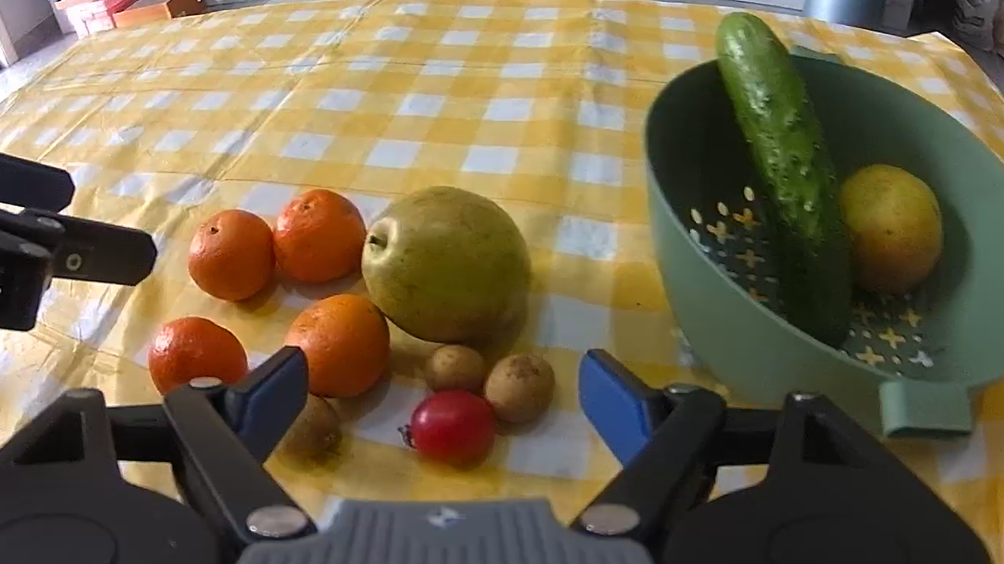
Prompt: Which way should the yellow fruit at pixel (893, 240) slide to reach the nearer side edge of the photo, left or right?
a. left
b. right
Response: b.

Prompt: If the red tomato at pixel (455, 426) stays put and the cucumber is nudged so they separate, which way is the cucumber nudged, right or left, as the camera sees it?
a. left
b. right
Response: b.

Prompt: If this image were mirrored left-to-right, would the cucumber then be to the right or left of the red tomato at pixel (455, 426)?
a. right
b. left
Response: b.

Prompt: Hooking the green colander bowl at pixel (719, 342) and towing it leftward across the picture would take it which way, away from the centre or toward the centre?
a. toward the centre
b. away from the centre
Response: a.

Prompt: If the camera were level and pointing due south, would the yellow fruit at pixel (893, 240) be toward the east or west?
a. west
b. east
Response: a.

